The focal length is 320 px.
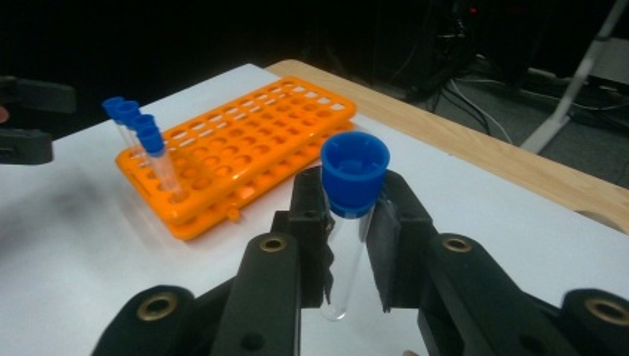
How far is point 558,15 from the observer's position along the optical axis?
4.712 feet

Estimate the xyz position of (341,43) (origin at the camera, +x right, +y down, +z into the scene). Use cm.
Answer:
(13.2, -62.8, 151.3)

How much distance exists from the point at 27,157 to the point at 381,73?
4.861ft

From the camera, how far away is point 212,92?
1.700ft

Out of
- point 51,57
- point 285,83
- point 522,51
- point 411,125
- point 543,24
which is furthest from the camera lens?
point 522,51

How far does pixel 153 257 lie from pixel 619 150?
5.680 feet

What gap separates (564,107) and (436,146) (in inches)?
52.68

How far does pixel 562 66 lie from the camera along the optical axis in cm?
164.2

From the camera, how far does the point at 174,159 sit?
317 millimetres

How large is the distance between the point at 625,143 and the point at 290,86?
1.617 m

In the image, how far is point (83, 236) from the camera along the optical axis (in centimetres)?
31.1

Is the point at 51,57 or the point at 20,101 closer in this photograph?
the point at 20,101

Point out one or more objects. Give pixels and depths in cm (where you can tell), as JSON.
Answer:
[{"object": "clear blue-capped tube", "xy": [352, 215]}, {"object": "rack", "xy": [238, 156], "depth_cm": 31.6}]

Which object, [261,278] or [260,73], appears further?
[260,73]

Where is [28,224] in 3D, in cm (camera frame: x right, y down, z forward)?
(-29.0, 4.8, 32.5)

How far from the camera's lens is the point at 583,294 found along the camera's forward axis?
5.6cm

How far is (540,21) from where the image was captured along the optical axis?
1.277 meters

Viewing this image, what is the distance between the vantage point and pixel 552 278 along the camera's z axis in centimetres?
25.7
